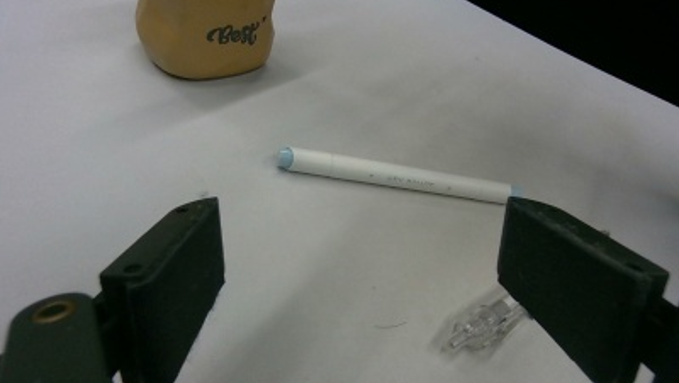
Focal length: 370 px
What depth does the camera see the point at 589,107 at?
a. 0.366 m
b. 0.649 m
a.

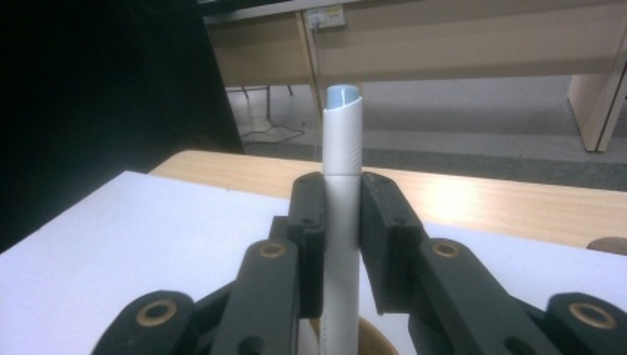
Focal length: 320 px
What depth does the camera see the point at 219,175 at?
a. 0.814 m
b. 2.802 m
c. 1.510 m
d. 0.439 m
d.

